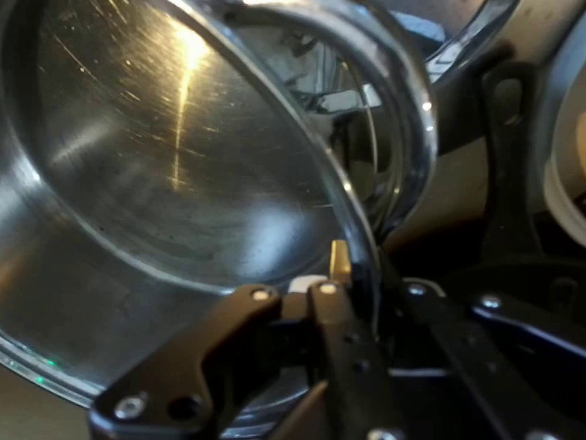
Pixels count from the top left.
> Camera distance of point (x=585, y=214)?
27.5 cm
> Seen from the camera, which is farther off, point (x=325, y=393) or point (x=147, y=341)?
point (x=147, y=341)
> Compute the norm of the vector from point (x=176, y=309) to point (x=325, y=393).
19.2 cm
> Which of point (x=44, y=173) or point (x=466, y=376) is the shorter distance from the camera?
point (x=466, y=376)
